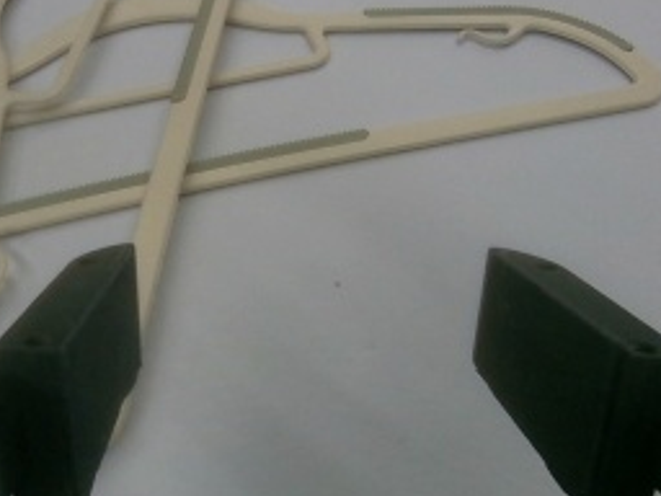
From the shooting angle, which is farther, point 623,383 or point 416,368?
point 416,368

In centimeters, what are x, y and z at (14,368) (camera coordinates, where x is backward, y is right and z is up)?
(-6.2, -3.7, -1.4)

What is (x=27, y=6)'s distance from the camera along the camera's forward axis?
0.841ft

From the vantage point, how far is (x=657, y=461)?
7.6cm

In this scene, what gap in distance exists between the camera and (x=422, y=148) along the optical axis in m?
0.228

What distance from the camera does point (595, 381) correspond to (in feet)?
0.251

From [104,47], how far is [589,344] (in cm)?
24.1

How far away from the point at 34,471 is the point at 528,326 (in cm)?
7.2

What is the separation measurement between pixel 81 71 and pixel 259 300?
0.139m

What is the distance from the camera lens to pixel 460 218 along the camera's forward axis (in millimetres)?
211

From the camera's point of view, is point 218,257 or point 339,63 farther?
point 339,63

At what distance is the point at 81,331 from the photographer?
0.222 feet

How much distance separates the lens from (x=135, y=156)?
0.212 m

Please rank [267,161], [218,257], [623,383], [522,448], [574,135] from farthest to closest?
[574,135] → [267,161] → [218,257] → [522,448] → [623,383]

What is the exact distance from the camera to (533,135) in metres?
0.238

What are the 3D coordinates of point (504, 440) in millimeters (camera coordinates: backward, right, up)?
(-169, 49, -55)

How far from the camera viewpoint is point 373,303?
0.620 feet

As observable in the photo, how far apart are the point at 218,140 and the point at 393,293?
92 mm

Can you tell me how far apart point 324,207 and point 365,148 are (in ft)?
0.105

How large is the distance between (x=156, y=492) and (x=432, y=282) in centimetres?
10.9

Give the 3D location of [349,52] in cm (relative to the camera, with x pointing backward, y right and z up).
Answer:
(-25.6, 0.8, 8.8)

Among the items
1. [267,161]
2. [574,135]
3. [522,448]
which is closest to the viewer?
[522,448]

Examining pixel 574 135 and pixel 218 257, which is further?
pixel 574 135
